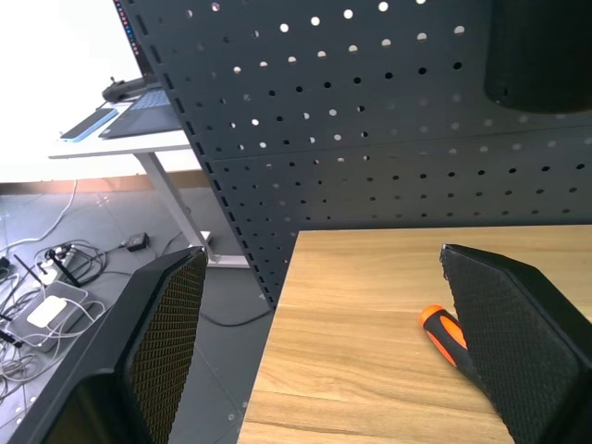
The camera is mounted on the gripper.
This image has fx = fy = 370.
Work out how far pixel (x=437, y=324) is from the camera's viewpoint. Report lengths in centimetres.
around 26.4 centimetres
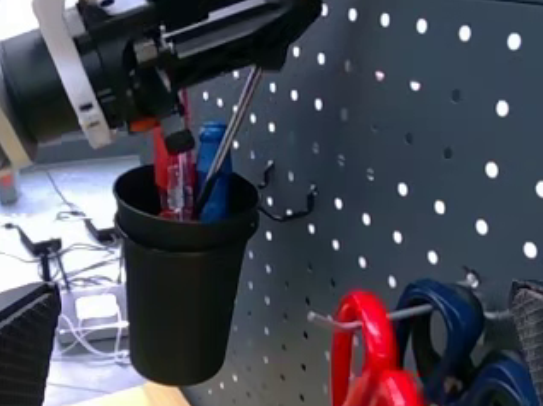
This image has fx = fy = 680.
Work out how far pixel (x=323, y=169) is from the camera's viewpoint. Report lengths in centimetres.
around 35.6 centimetres
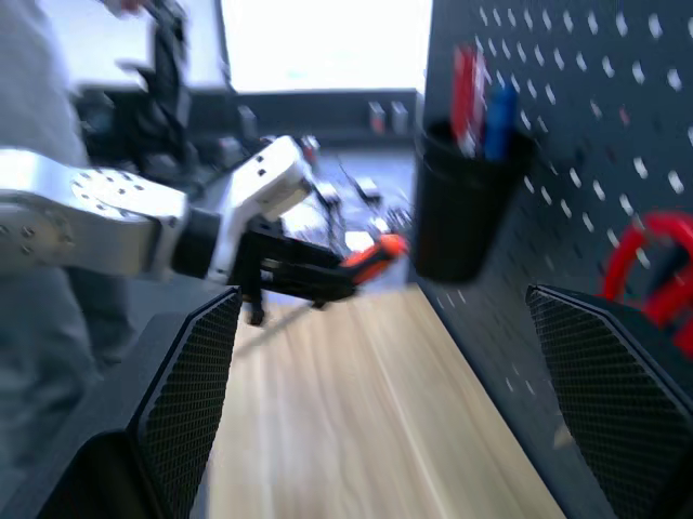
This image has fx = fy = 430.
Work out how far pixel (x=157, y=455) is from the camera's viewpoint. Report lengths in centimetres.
around 6.3 centimetres
